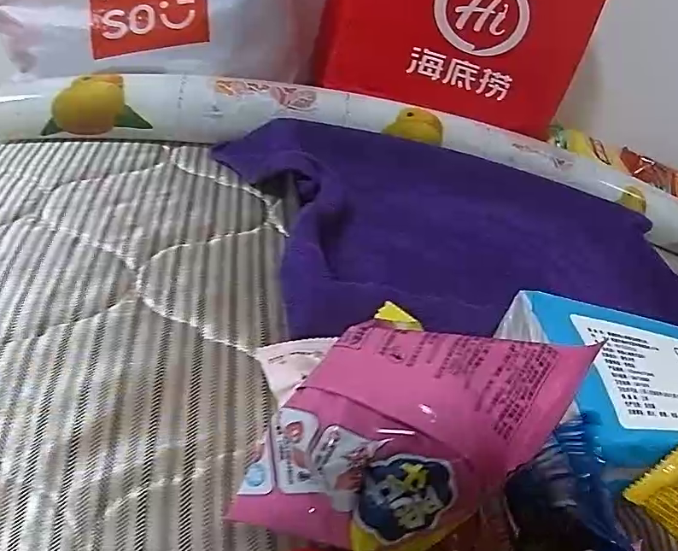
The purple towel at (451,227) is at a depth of 15 inches.
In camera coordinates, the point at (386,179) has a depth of 16 inches.
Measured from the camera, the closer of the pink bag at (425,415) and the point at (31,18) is the pink bag at (425,415).
